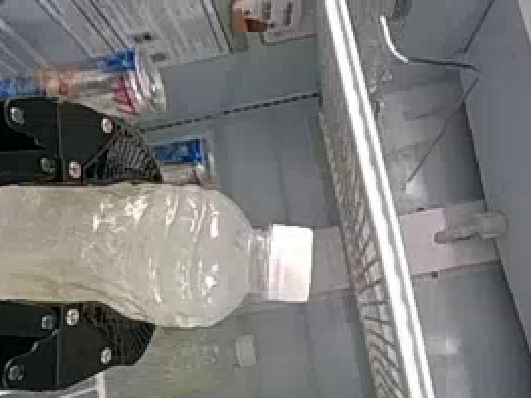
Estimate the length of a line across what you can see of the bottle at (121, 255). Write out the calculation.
True size ≈ 4.5 cm
Edges: (119, 311), (125, 182)
Size in the image = √((125 − 119)² + (311 − 182)²) = 129 px
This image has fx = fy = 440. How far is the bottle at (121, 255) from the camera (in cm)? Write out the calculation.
Distance = focal length × true size / size in the image = 440 × 4.5 / 129 = 15.3 cm
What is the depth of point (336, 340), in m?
0.60
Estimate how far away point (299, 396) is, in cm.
59.4
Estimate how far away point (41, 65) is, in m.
0.43
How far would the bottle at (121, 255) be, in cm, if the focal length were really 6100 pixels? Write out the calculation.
Distance = focal length × true size / size in the image = 6100 × 4.5 / 129 = 212.8 cm
